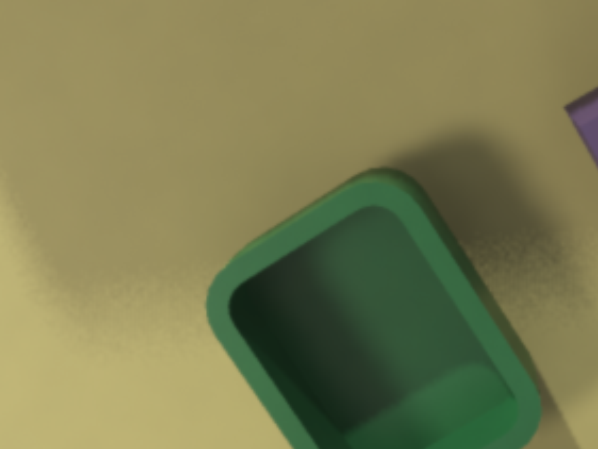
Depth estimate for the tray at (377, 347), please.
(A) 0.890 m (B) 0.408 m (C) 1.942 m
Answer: B
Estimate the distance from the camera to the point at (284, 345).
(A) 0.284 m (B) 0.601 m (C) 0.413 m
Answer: C
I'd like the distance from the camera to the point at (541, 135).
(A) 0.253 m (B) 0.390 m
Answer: B
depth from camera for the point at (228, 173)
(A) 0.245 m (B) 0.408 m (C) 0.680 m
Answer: B
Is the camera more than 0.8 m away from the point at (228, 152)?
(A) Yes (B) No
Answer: B
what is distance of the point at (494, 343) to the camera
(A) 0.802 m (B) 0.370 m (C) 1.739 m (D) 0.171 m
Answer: B
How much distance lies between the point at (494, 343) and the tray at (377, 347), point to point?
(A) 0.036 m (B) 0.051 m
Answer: B
